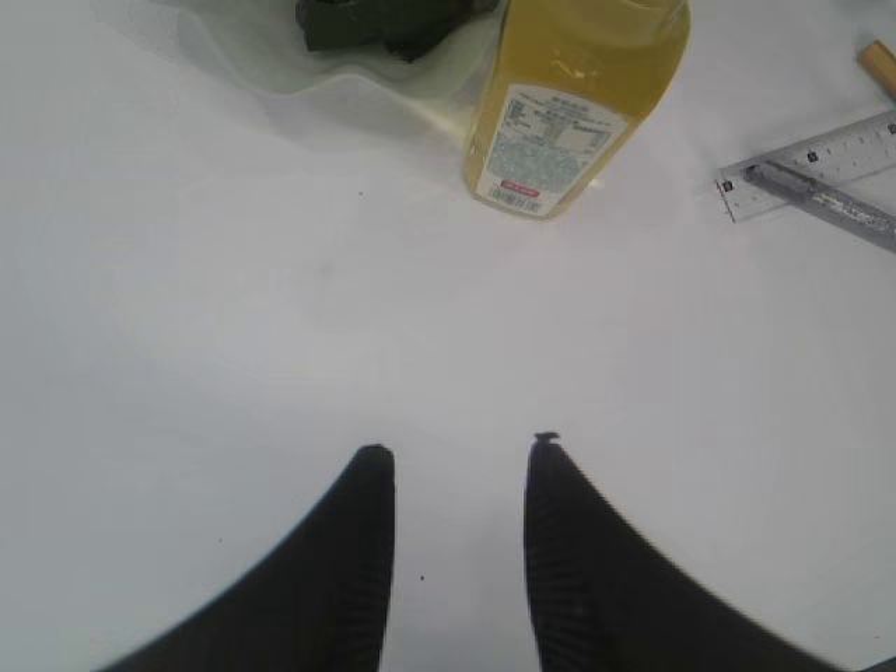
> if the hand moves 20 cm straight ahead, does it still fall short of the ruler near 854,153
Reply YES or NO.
YES
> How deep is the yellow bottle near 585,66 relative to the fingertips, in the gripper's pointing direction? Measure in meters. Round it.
0.13
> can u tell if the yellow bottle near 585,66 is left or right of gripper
right
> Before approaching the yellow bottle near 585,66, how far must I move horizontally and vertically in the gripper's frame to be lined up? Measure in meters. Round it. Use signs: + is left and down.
(-0.04, -0.07)
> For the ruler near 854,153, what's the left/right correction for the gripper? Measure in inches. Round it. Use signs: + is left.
-8
